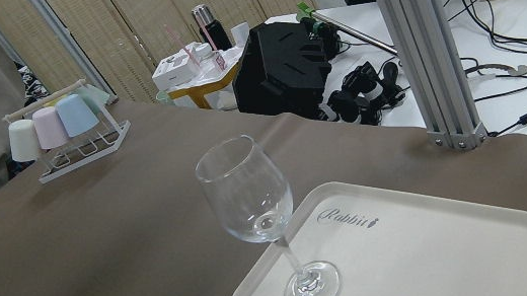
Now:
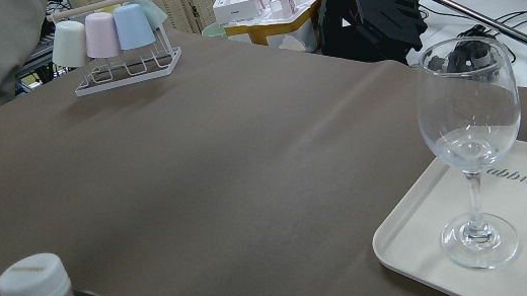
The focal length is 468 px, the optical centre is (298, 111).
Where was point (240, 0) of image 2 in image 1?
[175, 66]
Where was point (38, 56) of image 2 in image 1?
hidden
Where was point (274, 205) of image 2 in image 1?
[172, 274]
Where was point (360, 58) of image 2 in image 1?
[271, 109]
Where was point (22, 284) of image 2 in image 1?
out of view
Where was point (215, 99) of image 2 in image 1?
[147, 172]
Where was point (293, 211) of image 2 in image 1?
[185, 278]
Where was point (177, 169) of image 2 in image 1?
[107, 249]
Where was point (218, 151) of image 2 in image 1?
[140, 226]
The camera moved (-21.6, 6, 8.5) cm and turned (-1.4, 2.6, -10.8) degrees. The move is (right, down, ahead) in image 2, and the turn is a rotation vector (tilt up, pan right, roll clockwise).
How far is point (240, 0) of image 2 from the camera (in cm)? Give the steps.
Match in image 1: (175, 66)
Lens distortion: small
Without the rotation = (175, 66) rotated by (1.4, -2.6, 10.8) degrees = (164, 29)
Parallax in x = 164 − 240 = -76 px
Pixels from centre = 164 − 298 = -134 px
Depth = (focal length × move right − pixels from centre × move ahead) / parallax = (468 × (-21.6) − (-134) × 8.5) / (-76) = (-10108.8 − (-1139)) / (-76) = -8969.8 / (-76) = 118.0 cm
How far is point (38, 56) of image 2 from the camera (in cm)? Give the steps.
Match in image 1: hidden, so can't triangulate
Depth ≈ 170.1 cm
